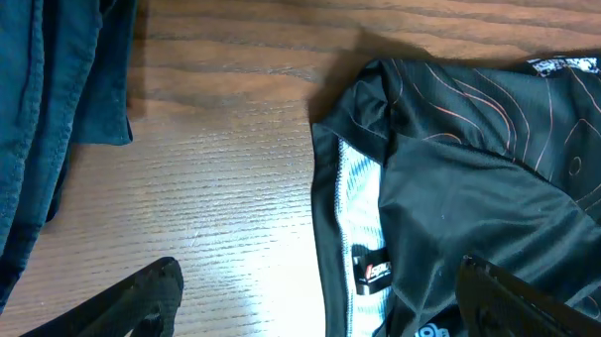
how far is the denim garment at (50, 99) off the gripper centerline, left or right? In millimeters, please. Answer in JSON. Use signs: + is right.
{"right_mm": -104}
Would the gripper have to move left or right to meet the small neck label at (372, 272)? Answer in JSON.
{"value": "right"}
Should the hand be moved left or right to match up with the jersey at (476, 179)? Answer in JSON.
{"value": "right"}
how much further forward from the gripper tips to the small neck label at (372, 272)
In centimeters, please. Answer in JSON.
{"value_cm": 9}
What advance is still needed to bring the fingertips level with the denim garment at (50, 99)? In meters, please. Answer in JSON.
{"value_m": 0.05}
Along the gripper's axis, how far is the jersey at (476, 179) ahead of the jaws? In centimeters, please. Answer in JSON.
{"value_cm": 11}
